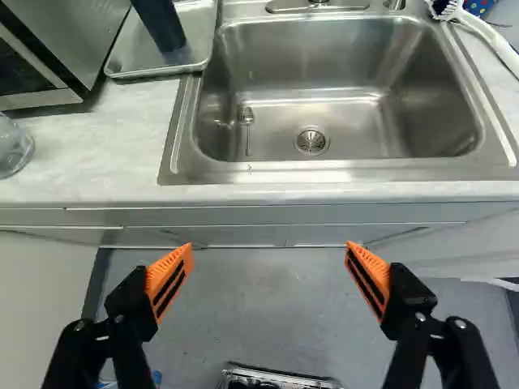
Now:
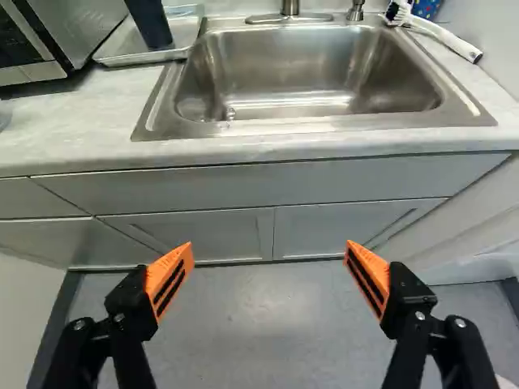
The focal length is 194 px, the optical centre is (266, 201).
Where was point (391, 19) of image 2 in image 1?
[438, 12]
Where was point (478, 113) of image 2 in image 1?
[514, 163]
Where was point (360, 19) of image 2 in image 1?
[401, 8]
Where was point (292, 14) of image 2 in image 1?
[321, 1]
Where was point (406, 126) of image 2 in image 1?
[433, 177]
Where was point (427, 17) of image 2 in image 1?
[481, 13]
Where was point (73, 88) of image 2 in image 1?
[89, 108]
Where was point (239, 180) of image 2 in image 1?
[259, 213]
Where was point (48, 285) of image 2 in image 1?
[83, 262]
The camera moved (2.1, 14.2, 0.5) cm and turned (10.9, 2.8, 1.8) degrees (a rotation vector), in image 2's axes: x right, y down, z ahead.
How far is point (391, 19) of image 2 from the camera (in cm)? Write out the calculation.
Match in image 1: (438, 12)
Lens distortion: too large to triangulate
Depth ≈ 52.3 cm
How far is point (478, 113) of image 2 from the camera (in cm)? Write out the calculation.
Match in image 1: (514, 163)
Lens distortion: too large to triangulate
Depth ≈ 34.2 cm
